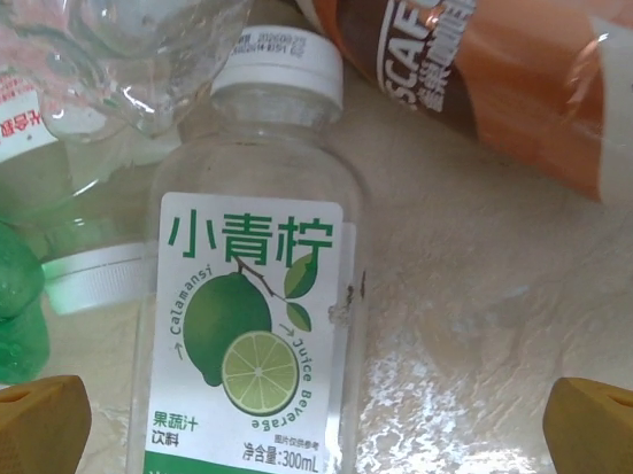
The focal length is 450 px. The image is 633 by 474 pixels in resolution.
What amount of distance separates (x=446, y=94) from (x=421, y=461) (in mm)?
119

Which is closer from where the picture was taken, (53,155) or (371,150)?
(53,155)

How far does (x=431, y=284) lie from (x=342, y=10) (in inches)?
3.52

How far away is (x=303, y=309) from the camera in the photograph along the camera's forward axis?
0.396 feet

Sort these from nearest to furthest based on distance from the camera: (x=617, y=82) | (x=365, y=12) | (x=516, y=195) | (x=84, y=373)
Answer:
1. (x=617, y=82)
2. (x=365, y=12)
3. (x=516, y=195)
4. (x=84, y=373)

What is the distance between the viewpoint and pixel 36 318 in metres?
0.130

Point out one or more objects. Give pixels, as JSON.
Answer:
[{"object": "clear lime bottle", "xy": [249, 308]}]

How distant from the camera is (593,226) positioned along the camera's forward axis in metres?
0.144

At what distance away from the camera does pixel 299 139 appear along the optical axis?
0.129m

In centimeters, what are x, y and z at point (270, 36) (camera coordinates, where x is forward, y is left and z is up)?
(12.3, 1.3, 5.5)

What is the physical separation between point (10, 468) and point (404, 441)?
119mm

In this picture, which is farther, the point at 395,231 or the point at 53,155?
the point at 395,231

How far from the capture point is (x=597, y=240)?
0.472 feet

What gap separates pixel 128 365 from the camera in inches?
6.83

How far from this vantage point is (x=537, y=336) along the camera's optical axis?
14.7 centimetres

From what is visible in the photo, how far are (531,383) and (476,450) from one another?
29 millimetres

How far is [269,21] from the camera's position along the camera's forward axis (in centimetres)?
15.2

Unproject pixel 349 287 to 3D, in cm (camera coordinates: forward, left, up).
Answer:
(11.9, -0.9, -1.3)
